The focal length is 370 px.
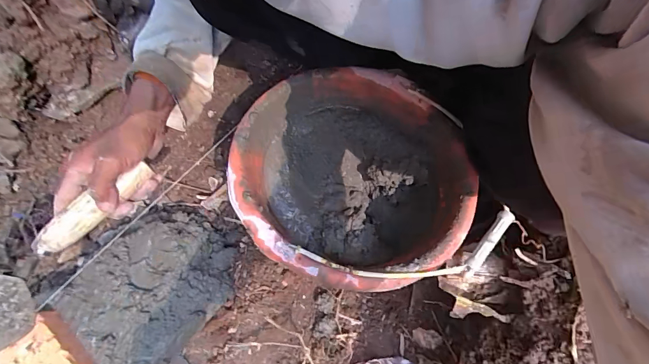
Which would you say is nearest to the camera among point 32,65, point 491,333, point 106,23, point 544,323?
point 544,323

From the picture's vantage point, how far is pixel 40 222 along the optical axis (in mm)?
590

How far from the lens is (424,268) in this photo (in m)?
0.390

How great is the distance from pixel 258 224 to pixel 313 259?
75 millimetres

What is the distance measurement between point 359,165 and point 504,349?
0.300 meters

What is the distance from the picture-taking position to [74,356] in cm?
48.4

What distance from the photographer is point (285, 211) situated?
0.497 meters

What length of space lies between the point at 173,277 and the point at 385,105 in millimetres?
389

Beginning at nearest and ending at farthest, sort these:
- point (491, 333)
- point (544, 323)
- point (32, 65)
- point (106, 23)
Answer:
point (544, 323) → point (491, 333) → point (32, 65) → point (106, 23)

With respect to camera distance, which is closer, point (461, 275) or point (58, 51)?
point (461, 275)

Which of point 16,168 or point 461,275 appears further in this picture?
point 16,168

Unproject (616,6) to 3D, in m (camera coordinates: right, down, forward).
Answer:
(0.101, -0.061, 0.128)

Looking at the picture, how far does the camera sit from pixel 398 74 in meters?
0.462

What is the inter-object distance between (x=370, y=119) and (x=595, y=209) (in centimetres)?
38.9

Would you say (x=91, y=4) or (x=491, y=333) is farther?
(x=91, y=4)

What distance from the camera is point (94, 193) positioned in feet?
1.235

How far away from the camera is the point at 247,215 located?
421 millimetres

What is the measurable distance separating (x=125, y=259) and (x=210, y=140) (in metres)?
0.241

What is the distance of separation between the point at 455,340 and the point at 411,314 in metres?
0.071

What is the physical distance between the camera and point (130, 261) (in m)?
0.546

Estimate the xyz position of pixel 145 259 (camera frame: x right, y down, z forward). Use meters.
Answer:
(-0.265, 0.116, 0.548)

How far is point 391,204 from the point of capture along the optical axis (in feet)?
1.754

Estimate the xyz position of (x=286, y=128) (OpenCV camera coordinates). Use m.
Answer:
(-0.054, -0.076, 0.526)
